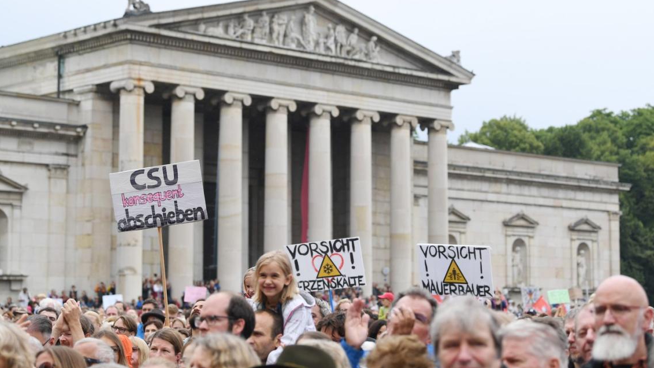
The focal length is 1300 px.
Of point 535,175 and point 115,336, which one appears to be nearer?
point 115,336

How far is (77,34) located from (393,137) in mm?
16254

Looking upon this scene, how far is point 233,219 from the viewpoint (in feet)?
178

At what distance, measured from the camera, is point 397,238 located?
2407 inches

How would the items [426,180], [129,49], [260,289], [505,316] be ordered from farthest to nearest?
[426,180] → [129,49] → [260,289] → [505,316]

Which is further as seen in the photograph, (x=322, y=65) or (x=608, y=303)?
(x=322, y=65)

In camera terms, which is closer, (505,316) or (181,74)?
(505,316)

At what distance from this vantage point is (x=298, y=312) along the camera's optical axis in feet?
40.8

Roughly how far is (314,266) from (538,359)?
12.7 m

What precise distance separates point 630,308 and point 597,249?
70.5m

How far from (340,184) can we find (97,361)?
52.9 m

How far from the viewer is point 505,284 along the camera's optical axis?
7084 cm

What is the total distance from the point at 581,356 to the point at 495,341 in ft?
14.4

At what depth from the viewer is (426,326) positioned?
9941 mm

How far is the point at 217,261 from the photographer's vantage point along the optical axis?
54.5 meters

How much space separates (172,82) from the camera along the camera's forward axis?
53.1 metres

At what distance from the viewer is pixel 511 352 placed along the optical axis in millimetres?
8432

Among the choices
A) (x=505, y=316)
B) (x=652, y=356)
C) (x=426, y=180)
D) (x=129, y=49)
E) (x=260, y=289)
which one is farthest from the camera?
(x=426, y=180)

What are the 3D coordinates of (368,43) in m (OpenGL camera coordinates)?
(1.95, 6.58, -60.48)

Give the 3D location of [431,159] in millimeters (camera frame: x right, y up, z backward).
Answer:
(5111, 1211, -63148)

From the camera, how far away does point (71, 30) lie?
5373cm

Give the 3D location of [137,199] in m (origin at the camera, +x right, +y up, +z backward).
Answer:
(-2.94, -0.24, -20.12)

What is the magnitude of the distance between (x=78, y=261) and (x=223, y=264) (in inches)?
233
